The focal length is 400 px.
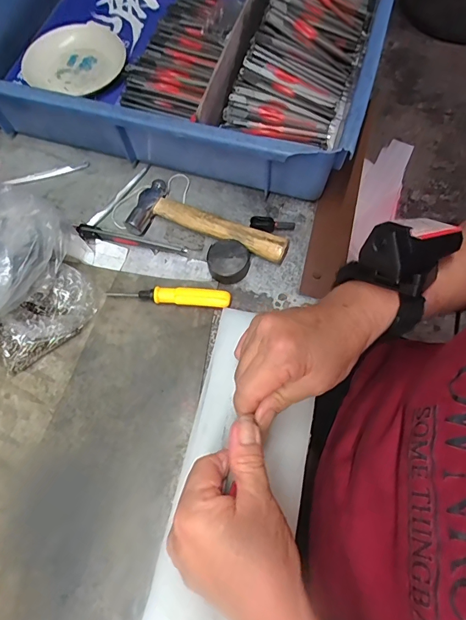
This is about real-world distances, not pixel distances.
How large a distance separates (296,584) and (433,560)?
0.075m

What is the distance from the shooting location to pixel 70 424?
33.9 cm

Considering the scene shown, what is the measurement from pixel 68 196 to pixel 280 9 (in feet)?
0.974

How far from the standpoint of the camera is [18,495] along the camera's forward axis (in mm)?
320

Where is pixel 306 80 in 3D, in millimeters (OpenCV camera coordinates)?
(78, -242, 425)

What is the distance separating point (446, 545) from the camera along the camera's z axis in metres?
0.210

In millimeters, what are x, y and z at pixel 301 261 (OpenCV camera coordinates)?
(66, -47, 392)

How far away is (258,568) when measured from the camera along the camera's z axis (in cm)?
20.9

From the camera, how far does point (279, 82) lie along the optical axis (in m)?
0.423

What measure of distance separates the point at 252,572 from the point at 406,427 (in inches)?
5.22

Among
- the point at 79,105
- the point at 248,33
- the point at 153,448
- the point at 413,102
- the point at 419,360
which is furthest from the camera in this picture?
the point at 413,102

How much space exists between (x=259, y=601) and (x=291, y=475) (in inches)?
4.35

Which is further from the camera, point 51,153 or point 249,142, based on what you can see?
point 51,153

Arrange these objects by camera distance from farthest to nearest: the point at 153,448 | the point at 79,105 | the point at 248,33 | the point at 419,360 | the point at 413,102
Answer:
the point at 413,102
the point at 248,33
the point at 79,105
the point at 153,448
the point at 419,360

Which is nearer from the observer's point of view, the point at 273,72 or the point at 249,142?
the point at 249,142

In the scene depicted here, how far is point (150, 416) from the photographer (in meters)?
0.341

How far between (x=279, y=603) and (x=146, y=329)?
9.25 inches

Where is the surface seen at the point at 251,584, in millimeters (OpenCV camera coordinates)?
(10, 140, 206)

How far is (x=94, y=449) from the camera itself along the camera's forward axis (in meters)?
0.330

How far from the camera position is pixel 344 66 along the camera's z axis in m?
0.435

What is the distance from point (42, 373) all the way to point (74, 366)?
0.028m

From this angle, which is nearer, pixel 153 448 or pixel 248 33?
pixel 153 448

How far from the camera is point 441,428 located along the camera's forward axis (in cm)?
23.1
